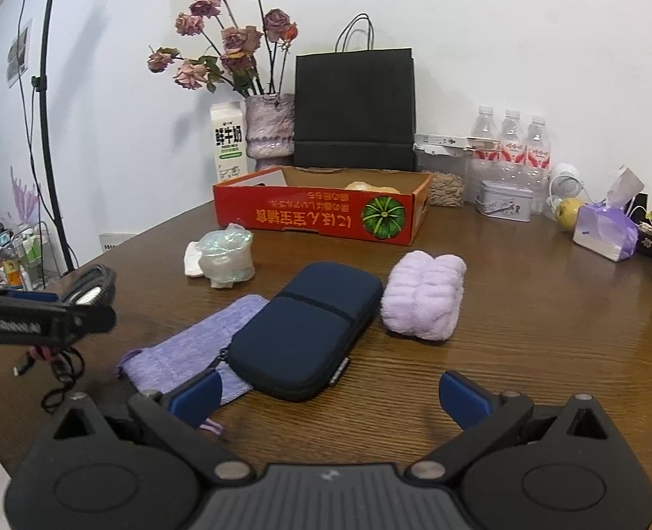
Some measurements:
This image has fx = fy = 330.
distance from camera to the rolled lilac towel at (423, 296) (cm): 23.7
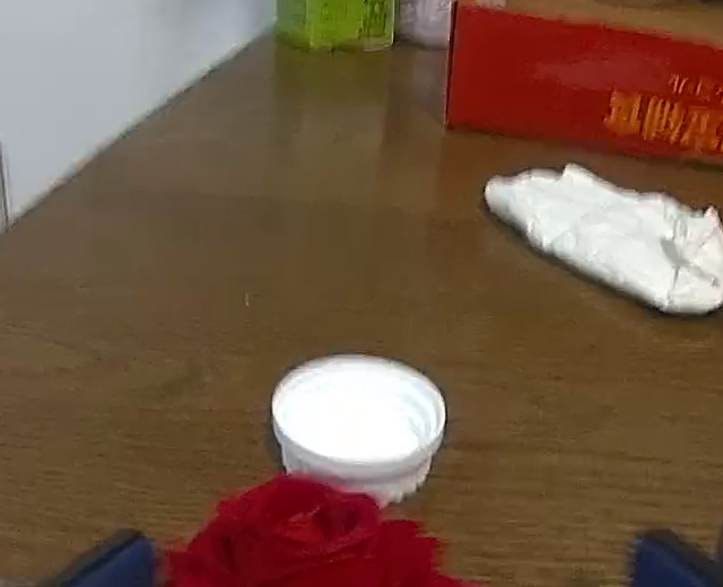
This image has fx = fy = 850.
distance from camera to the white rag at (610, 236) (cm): 30.8
